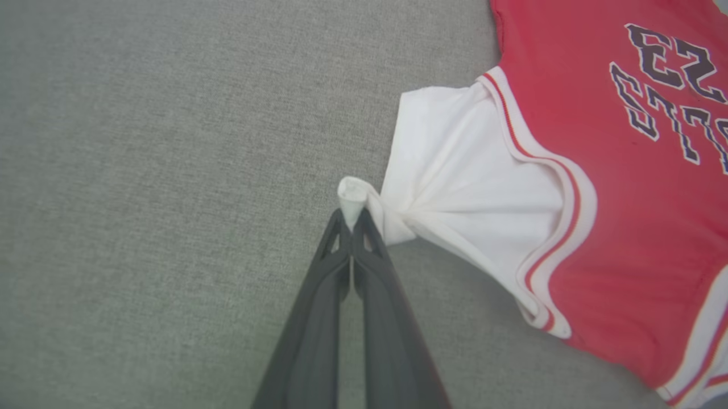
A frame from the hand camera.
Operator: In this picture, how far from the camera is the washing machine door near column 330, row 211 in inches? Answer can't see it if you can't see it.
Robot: can't see it
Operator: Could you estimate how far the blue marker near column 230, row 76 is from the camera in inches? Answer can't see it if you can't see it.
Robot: can't see it
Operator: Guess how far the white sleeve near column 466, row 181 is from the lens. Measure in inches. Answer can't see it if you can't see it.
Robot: 5.8 inches from the camera.
